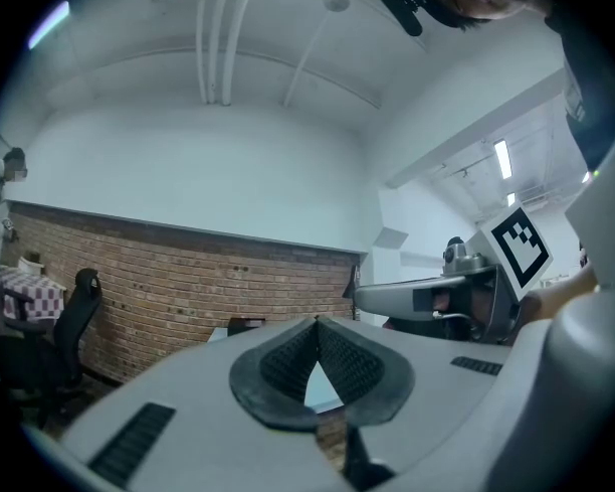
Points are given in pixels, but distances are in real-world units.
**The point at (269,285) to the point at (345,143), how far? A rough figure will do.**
about 178 centimetres

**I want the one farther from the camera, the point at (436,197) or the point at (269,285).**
the point at (436,197)

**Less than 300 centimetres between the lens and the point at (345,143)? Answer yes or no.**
yes

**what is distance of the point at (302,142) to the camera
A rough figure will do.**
about 137 centimetres

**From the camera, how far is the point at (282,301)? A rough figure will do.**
about 115 centimetres

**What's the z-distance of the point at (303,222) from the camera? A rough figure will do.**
about 120 centimetres

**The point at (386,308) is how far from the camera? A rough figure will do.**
about 12 centimetres

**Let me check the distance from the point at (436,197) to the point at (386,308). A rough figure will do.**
about 331 centimetres

